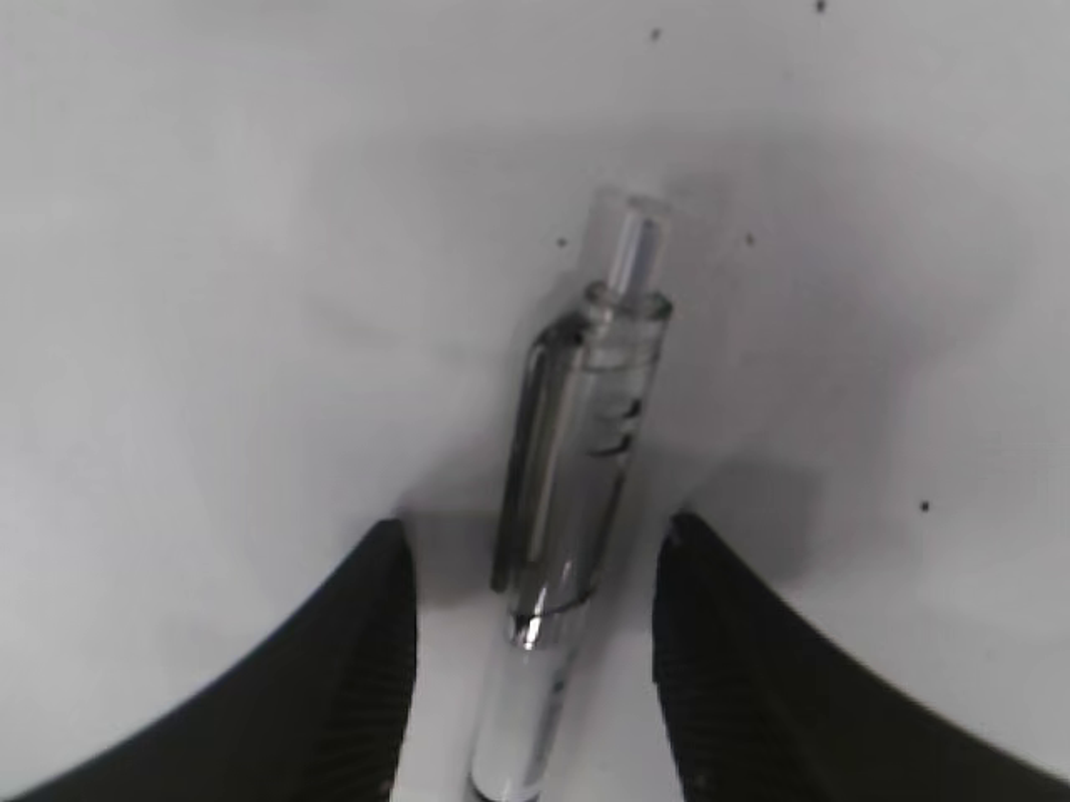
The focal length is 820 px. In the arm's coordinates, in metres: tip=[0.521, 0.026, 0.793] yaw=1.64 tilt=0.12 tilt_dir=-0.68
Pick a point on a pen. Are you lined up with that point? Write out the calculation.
Pen: at (577, 502)
Spot straight below the gripper: (531, 542)
Gap right in the picture ~ 0.007 m
Gap up in the picture ~ 0.016 m
Picture right, in the arm's axes = (cos(yaw), sin(yaw)) = (cos(1.64), sin(1.64)) = (-0.069, 0.998)
Picture up, in the arm's axes = (-sin(yaw), cos(yaw)) = (-0.998, -0.069)
Move = gap right * picture right + gap up * picture up = 0.007 * (-0.069, 0.998) + 0.016 * (-0.998, -0.069) = (-0.016, 0.006) m
New position = tip + move = (0.521, 0.026) + (-0.016, 0.006) = (0.505, 0.032) m
Distance to move = sqrt((-0.016)**2 + 0.006**2) = 0.017 m
Lined up (within 0.02 m)? 0.017 < 0.02, so yes
